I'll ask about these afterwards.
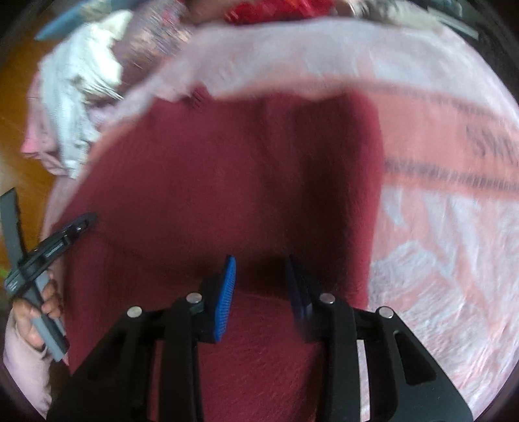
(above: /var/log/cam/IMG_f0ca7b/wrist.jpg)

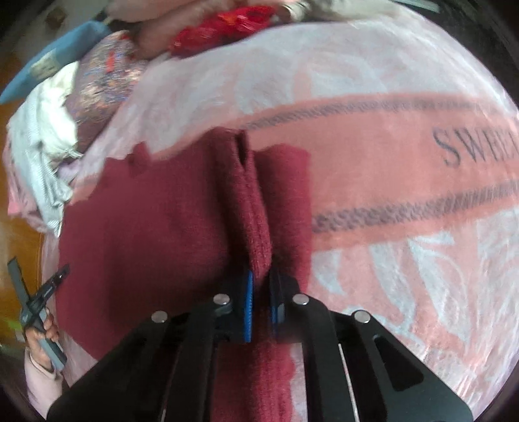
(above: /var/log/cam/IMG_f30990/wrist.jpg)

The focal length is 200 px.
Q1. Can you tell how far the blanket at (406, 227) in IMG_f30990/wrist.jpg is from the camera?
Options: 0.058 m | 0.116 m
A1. 0.116 m

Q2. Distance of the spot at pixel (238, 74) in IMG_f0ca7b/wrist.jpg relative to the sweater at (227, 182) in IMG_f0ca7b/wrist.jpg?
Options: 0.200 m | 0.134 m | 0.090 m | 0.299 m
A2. 0.200 m

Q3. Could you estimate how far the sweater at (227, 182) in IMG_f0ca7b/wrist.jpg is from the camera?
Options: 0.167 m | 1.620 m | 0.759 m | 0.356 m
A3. 0.167 m

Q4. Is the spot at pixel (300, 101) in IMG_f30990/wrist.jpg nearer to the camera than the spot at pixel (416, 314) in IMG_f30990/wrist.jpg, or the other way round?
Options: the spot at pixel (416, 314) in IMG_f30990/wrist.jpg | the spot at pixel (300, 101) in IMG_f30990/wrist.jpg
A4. the spot at pixel (416, 314) in IMG_f30990/wrist.jpg

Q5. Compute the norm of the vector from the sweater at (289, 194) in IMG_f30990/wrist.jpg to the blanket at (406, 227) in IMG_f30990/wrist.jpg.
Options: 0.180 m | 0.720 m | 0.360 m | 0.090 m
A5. 0.090 m

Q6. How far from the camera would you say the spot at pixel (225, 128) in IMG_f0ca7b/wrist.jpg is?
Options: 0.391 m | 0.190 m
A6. 0.190 m

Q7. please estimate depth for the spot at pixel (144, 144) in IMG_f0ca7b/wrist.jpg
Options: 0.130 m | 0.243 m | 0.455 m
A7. 0.243 m

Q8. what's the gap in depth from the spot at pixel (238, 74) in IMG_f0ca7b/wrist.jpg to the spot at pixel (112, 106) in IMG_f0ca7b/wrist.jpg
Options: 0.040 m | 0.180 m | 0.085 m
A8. 0.180 m

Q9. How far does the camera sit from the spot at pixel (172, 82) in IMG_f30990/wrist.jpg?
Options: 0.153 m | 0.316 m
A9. 0.316 m

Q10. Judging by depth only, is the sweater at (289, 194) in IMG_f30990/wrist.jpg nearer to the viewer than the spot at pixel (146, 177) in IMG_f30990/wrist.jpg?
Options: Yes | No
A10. Yes

